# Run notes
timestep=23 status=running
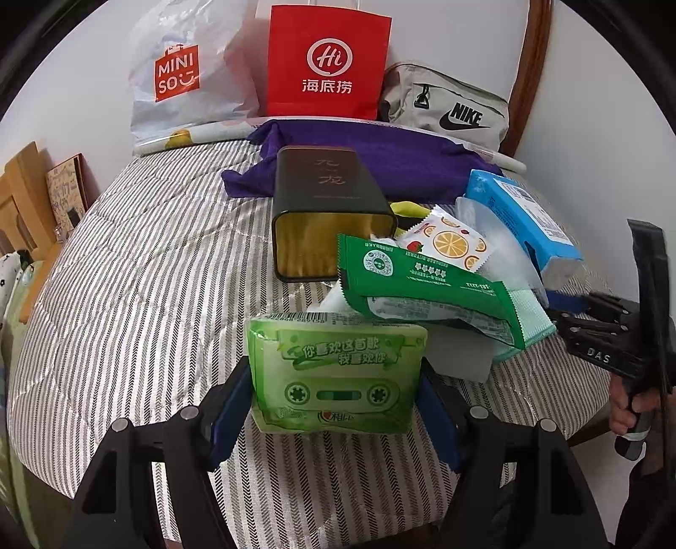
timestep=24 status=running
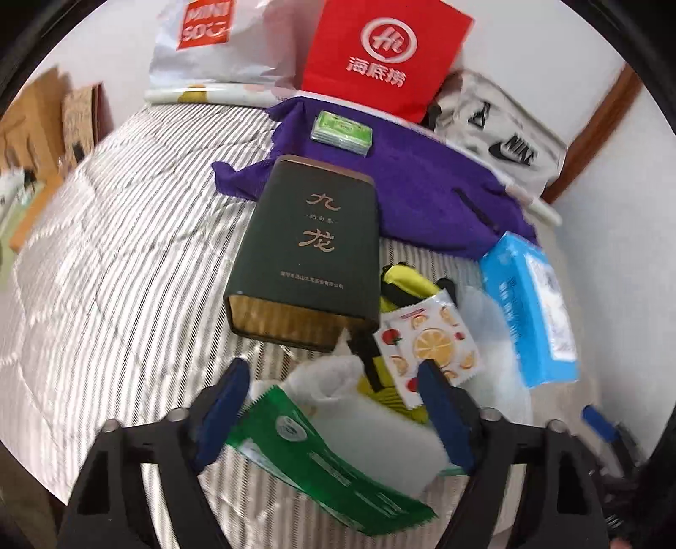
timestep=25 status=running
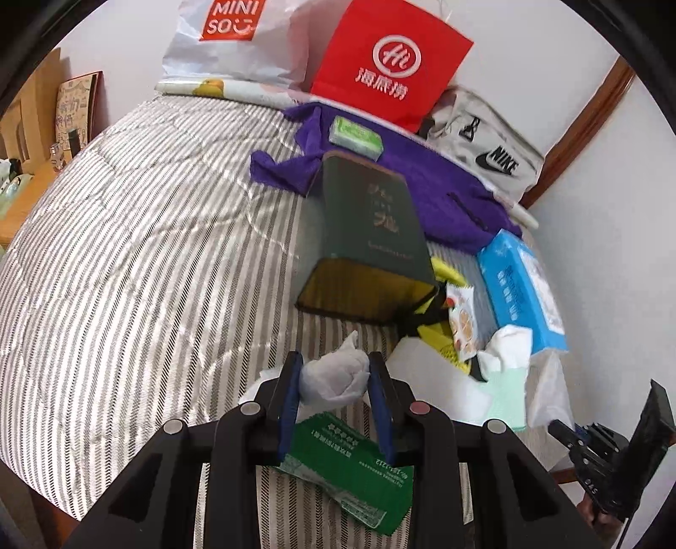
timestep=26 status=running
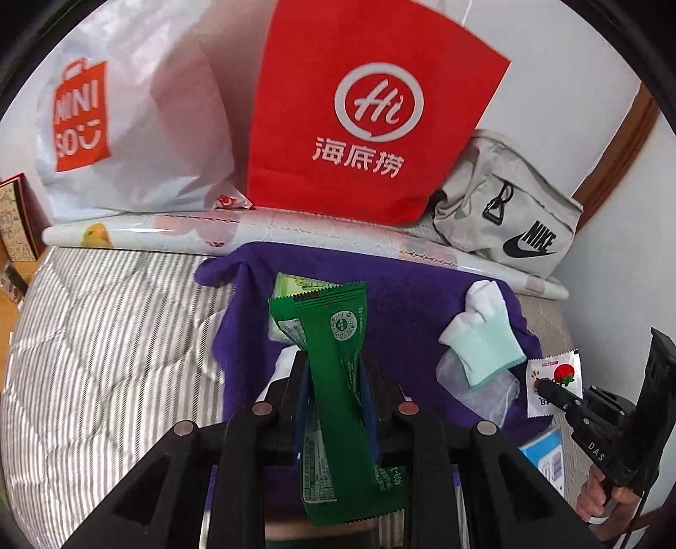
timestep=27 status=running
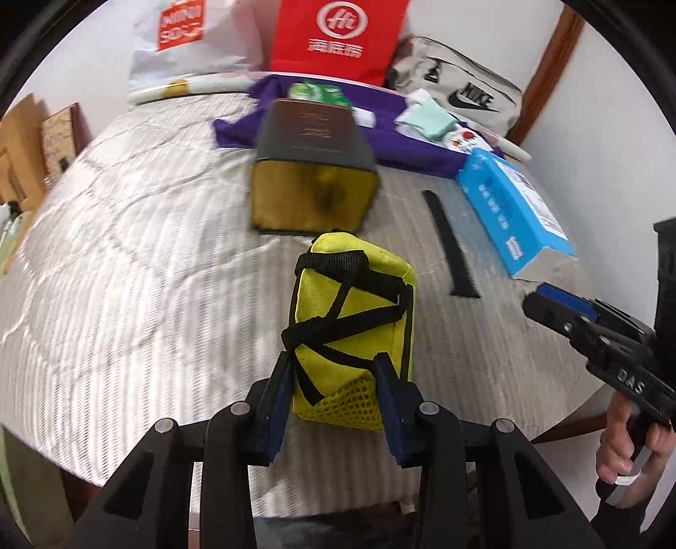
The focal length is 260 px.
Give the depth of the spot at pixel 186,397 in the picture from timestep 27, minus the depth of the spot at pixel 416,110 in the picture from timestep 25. -272 millimeters.
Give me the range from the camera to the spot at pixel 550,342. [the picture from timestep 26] About 336 millimeters.
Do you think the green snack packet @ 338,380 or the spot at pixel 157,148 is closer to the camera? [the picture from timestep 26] The green snack packet @ 338,380.
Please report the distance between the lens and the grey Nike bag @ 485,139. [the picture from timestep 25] About 401 millimeters.
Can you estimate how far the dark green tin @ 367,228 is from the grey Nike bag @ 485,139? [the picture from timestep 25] About 481 millimeters.
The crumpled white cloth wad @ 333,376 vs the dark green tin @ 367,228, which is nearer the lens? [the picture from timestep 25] The crumpled white cloth wad.
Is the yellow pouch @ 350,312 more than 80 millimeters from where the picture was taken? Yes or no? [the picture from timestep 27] Yes.
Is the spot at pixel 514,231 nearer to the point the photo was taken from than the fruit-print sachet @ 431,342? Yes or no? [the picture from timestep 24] No.
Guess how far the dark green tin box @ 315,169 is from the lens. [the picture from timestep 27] About 135 millimeters.
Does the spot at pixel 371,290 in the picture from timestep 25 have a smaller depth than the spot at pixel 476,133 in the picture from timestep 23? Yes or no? Yes.
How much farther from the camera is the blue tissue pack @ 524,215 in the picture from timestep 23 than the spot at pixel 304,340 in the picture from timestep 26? 84 millimeters.
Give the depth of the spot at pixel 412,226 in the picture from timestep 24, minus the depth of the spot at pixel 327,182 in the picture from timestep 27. 80 millimeters.
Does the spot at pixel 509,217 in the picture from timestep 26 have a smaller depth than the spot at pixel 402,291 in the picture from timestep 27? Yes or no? No.
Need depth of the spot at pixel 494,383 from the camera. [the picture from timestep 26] About 237 millimeters.
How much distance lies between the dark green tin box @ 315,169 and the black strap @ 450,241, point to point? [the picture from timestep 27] About 148 millimeters.
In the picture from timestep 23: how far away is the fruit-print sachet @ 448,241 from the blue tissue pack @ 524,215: About 125 millimeters.
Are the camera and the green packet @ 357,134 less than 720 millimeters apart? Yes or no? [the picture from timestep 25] Yes.
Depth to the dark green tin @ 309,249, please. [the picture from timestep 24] About 131 millimeters.
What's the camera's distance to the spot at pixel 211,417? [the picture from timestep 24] About 69 millimeters.
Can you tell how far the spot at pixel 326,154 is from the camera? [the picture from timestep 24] About 274 millimeters.
